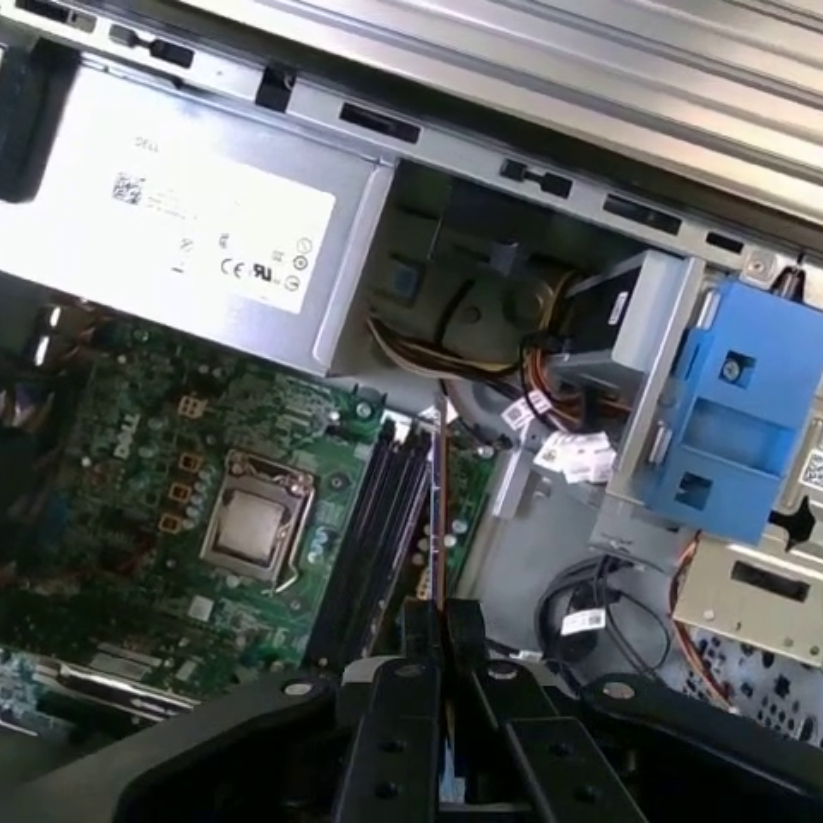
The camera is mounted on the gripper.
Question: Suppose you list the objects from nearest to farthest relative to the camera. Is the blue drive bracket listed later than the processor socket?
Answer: no

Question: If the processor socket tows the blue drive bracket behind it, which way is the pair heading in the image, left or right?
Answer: left

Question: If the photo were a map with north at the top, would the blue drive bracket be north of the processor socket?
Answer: yes

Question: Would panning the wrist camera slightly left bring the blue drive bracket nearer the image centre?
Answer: no

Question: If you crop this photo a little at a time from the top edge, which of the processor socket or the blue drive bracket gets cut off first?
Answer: the blue drive bracket

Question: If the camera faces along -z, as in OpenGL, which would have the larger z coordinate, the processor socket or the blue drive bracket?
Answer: the blue drive bracket

